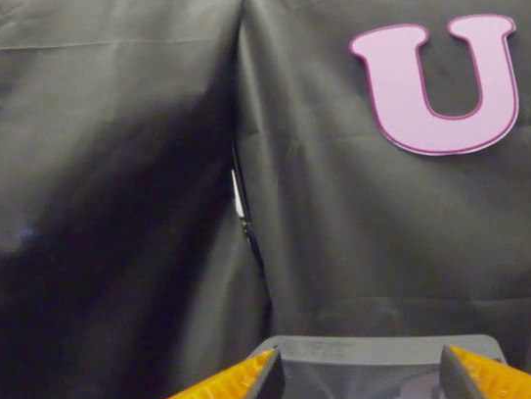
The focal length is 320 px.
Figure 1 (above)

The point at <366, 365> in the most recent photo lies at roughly 34.9 centimetres from the camera.
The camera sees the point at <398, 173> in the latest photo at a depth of 48.6 centimetres.
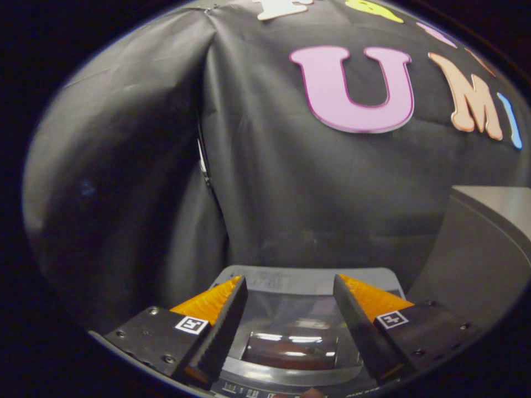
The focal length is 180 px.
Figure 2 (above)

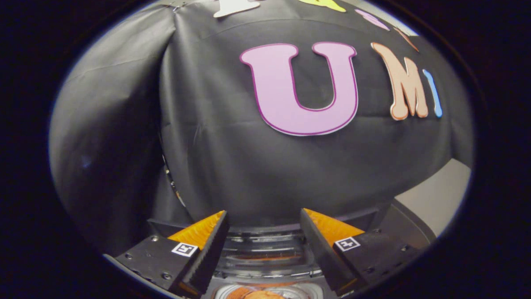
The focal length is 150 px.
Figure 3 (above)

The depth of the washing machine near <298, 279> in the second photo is 31.2 centimetres.
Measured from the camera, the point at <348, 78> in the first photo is 49.8 centimetres away.
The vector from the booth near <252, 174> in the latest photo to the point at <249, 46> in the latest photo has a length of 40.7 centimetres.
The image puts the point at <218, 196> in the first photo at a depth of 56.3 centimetres.
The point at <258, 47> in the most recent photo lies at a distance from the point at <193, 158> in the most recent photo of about 38.5 centimetres.
